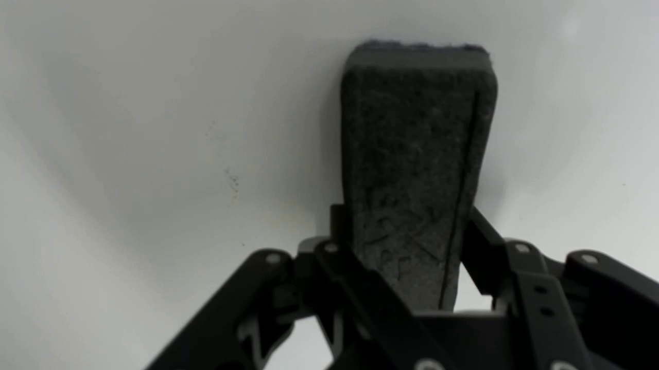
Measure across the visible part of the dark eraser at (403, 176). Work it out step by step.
True size ≈ 4.8 cm
Endpoints: (342, 173), (477, 180)
Apparent size = √((477 − 342)² + (180 − 173)²) = 135 px
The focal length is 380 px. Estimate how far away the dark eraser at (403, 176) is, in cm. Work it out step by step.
Distance = focal length × true size ÷ apparent size = 380 × 4.8 ÷ 135 = 13.5 cm
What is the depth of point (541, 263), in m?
0.12
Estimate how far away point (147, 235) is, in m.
0.22
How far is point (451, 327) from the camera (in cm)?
9.1
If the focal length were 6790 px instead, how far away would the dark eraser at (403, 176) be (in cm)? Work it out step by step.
Distance = focal length × true size ÷ apparent size = 6790 × 4.8 ÷ 135 = 241.4 cm
